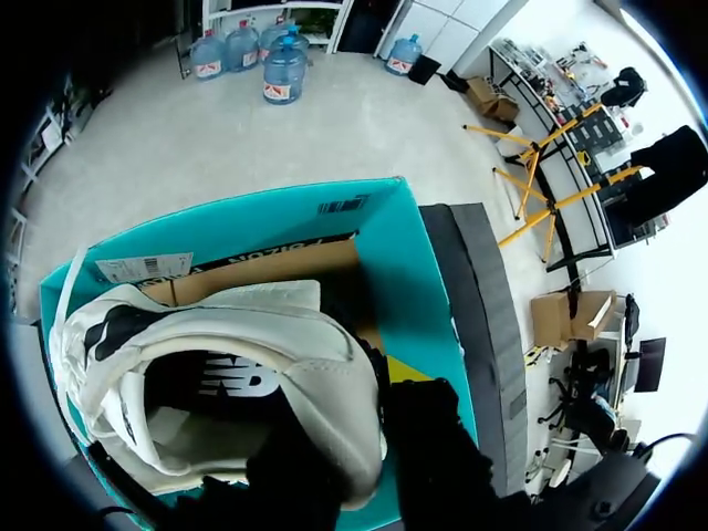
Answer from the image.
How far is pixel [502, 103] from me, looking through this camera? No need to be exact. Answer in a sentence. Its depth is about 1.7 m.
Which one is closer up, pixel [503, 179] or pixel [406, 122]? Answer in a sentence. I'd say pixel [406, 122].
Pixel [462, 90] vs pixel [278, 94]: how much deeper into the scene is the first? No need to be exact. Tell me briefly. 0.9 m behind.
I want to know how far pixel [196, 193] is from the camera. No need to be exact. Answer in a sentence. It's about 0.9 m away.
